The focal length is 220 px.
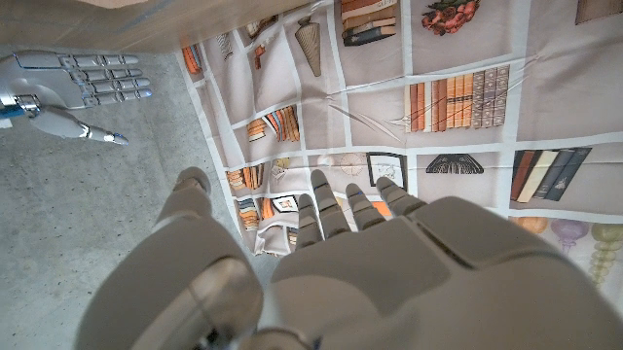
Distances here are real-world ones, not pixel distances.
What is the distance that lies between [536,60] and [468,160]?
0.19 meters

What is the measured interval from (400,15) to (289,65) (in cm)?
31.3

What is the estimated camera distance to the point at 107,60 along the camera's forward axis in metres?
0.41

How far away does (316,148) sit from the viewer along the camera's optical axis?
26.65 inches

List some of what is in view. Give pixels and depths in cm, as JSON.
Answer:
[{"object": "printed bookshelf backdrop", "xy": [458, 97], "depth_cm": 46.3}]

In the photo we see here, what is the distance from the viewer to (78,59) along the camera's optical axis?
0.38m

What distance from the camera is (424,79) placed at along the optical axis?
483 mm

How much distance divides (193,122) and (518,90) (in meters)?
1.08

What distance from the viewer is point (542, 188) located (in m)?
0.44

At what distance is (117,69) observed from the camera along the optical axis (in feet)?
1.42

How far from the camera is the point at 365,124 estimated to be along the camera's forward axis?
1.947 ft

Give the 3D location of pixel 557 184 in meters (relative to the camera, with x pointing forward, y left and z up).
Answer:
(0.423, -0.488, -0.008)

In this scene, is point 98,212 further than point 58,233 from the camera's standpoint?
Yes

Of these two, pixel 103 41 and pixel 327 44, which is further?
pixel 103 41

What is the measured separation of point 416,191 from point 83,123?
72.5 centimetres

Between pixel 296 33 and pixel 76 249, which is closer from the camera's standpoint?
pixel 296 33

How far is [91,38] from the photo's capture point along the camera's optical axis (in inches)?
23.88

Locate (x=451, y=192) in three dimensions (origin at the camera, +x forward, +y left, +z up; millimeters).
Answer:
(531, -353, -28)
